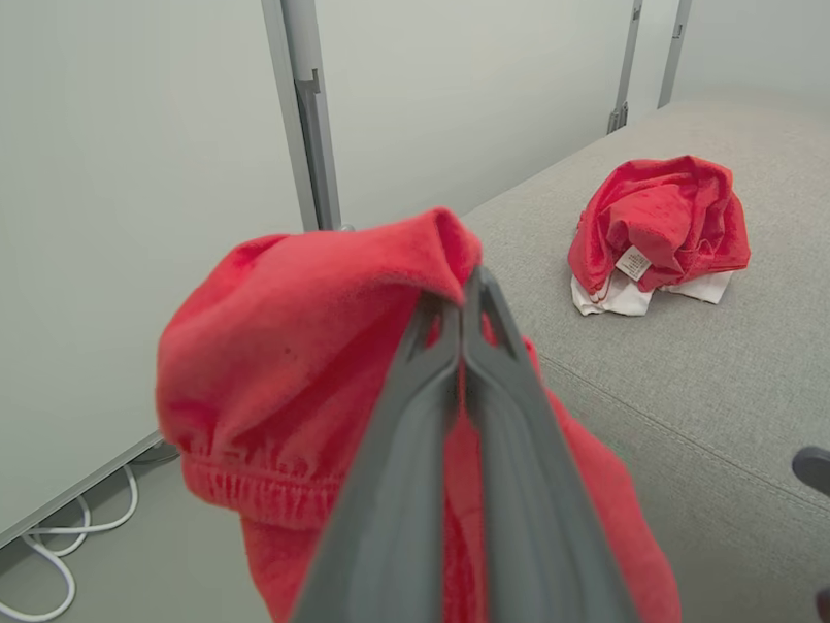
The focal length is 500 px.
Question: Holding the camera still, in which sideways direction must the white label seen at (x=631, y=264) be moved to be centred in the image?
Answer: left

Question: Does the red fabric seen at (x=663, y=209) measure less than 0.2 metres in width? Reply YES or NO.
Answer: YES

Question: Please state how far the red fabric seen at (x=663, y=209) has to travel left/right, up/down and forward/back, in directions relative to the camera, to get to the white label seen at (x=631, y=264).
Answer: 0.018 metres left, 0.048 metres down and 0.031 metres forward

